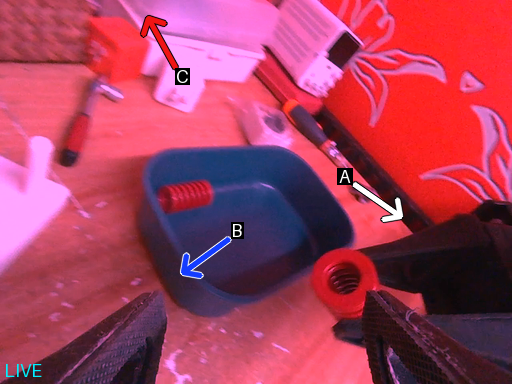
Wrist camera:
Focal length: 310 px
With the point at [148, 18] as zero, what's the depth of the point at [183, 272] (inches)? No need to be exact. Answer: -7 inches
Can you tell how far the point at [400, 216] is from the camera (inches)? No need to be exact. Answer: 27 inches
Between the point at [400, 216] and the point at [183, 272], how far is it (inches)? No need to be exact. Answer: 23 inches
